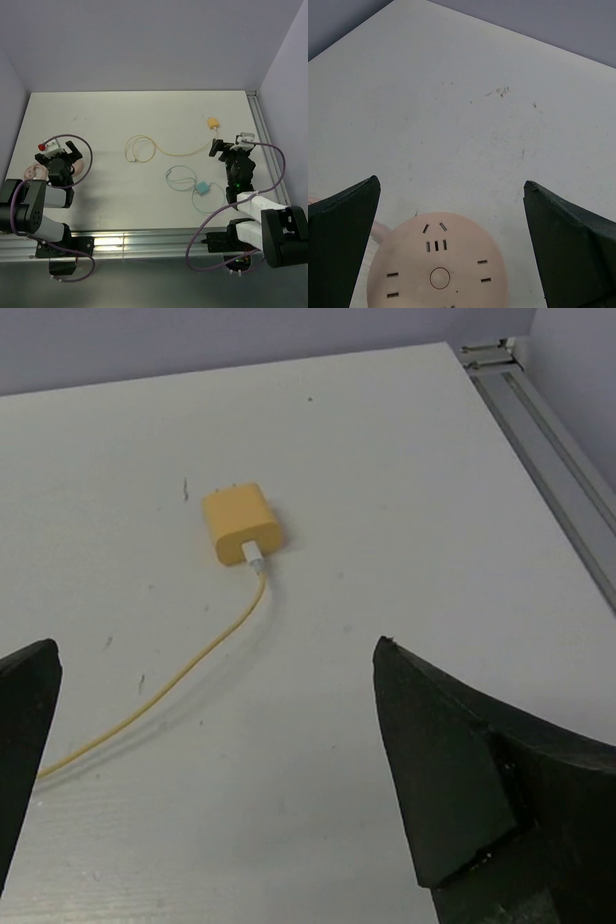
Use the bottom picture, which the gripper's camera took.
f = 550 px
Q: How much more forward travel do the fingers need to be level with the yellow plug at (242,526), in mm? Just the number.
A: 166
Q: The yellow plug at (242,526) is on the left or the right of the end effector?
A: right
